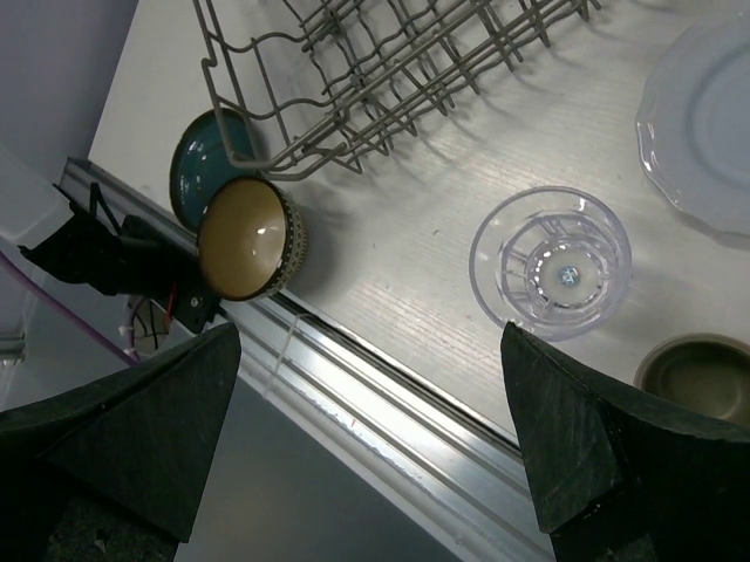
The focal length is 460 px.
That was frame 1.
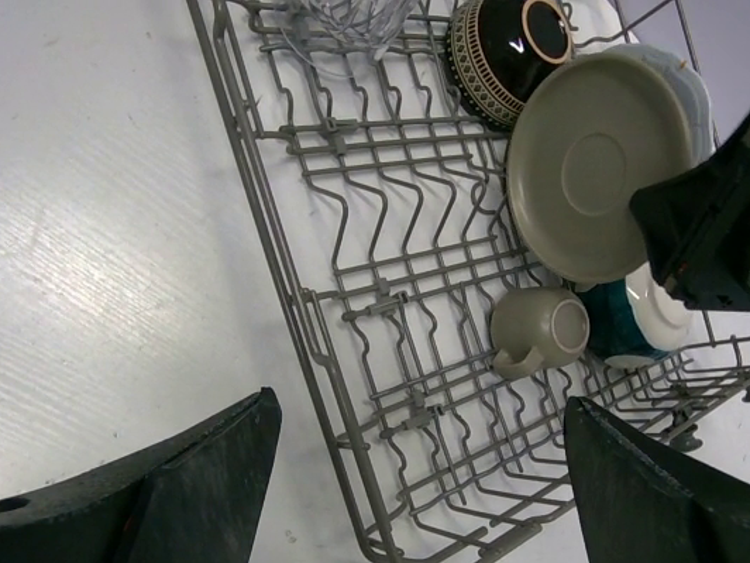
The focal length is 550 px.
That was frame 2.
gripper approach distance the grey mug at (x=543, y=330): 18cm
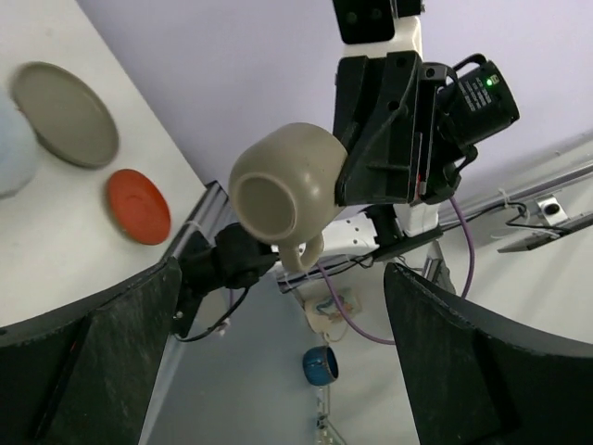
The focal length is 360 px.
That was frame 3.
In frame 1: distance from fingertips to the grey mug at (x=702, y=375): 23cm
